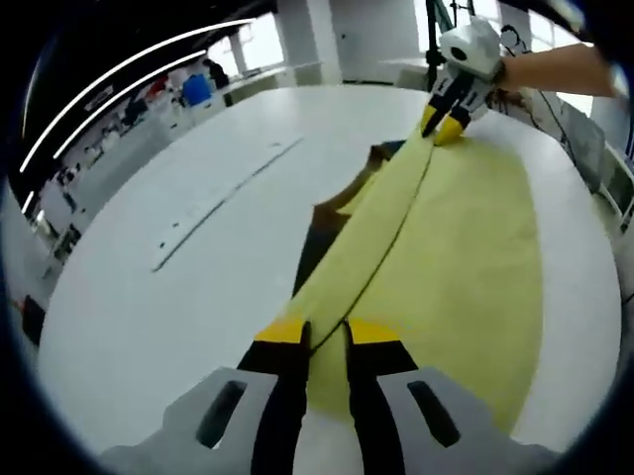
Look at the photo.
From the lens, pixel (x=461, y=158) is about 8 inches away.
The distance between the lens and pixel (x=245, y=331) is 5 inches.
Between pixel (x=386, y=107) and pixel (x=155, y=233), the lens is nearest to pixel (x=155, y=233).
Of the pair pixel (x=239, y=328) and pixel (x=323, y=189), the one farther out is pixel (x=323, y=189).
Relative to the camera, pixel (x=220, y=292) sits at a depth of 6 inches.
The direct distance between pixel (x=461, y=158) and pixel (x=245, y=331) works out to 11 inches.
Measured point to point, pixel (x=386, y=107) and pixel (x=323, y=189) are 12 inches apart.
